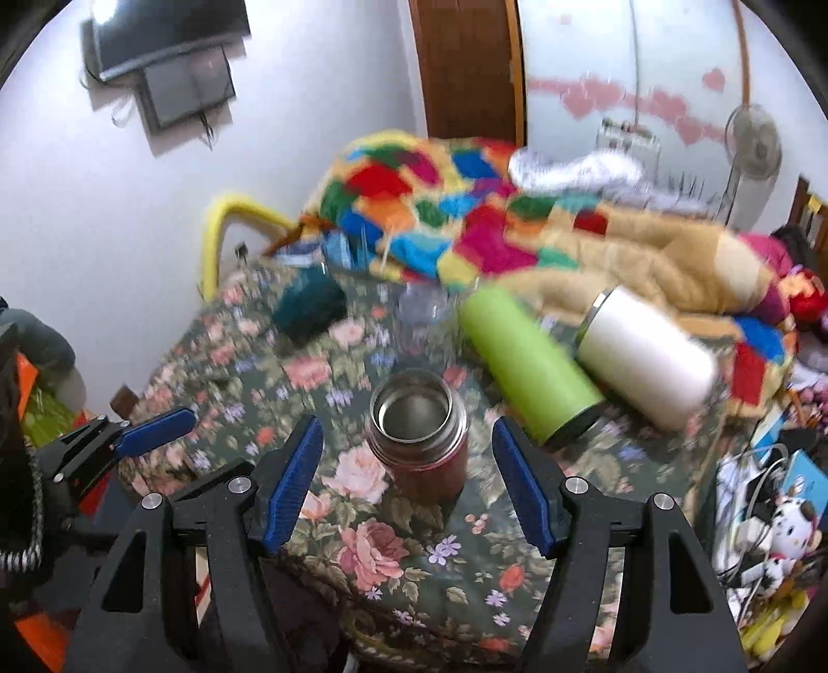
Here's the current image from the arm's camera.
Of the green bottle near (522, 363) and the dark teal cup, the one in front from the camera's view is the green bottle.
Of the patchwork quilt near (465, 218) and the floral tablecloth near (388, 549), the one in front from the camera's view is the floral tablecloth.
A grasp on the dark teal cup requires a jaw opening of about 92 mm.
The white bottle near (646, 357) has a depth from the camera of 214 mm.
